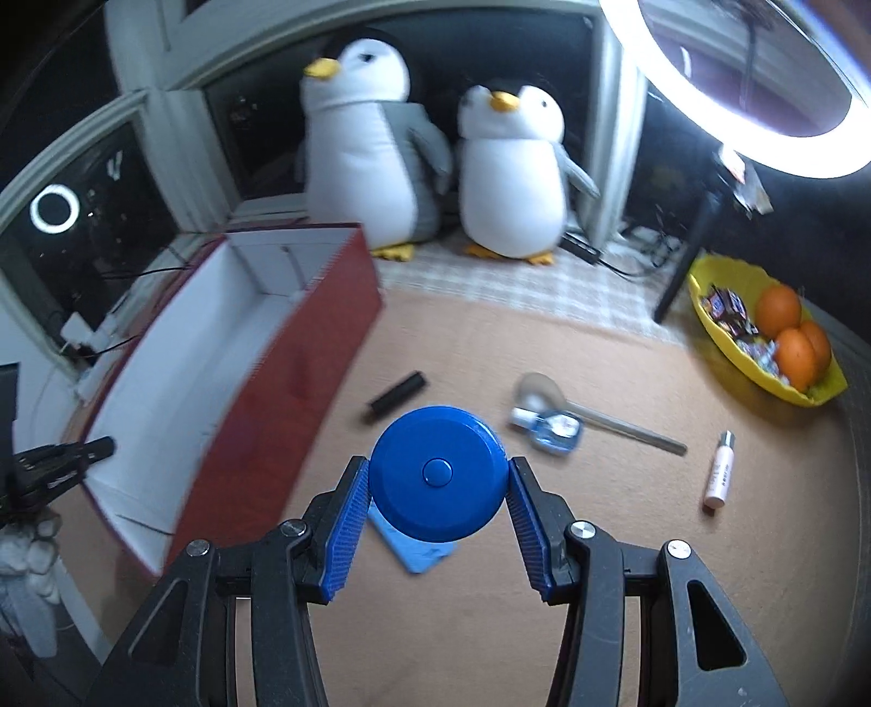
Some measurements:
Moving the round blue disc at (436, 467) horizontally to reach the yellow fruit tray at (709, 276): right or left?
Right.
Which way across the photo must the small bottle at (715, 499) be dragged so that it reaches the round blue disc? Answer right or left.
Left.
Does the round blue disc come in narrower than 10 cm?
Yes.
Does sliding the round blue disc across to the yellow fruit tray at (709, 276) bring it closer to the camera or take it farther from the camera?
Farther.
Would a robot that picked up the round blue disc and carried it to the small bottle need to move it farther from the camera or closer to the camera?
Farther.
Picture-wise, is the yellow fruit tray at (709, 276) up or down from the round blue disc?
Up.
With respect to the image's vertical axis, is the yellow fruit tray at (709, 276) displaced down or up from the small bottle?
Up.
